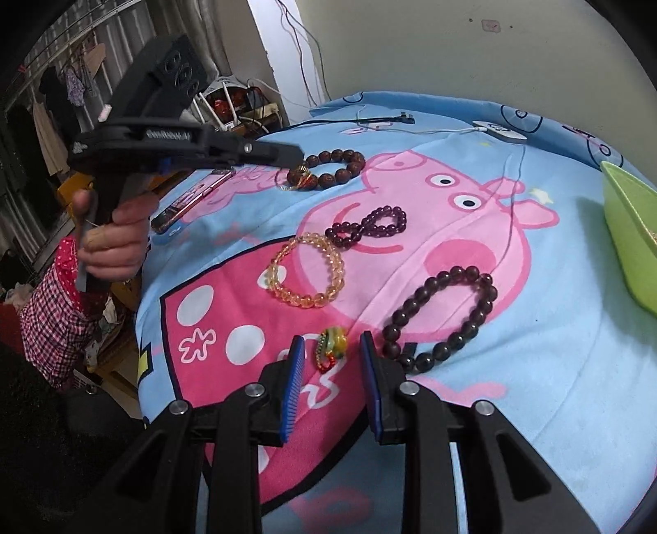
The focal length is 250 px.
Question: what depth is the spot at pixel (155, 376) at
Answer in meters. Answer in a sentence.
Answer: Relative to the camera, the spot at pixel (155, 376) sits at a depth of 0.147 meters.

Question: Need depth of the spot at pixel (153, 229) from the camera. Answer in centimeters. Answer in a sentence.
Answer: The camera sees the spot at pixel (153, 229) at a depth of 32.7 centimeters.

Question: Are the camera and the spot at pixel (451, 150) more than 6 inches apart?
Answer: yep

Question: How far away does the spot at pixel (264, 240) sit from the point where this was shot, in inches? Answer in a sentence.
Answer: The z-distance from the camera to the spot at pixel (264, 240) is 8.5 inches.

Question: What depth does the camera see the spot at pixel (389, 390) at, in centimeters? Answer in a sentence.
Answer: From the viewpoint of this photo, the spot at pixel (389, 390) is 7.9 centimeters away.

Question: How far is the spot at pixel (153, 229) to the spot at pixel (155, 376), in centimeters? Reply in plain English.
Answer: Straight-line distance, the spot at pixel (153, 229) to the spot at pixel (155, 376): 28.2 centimeters.

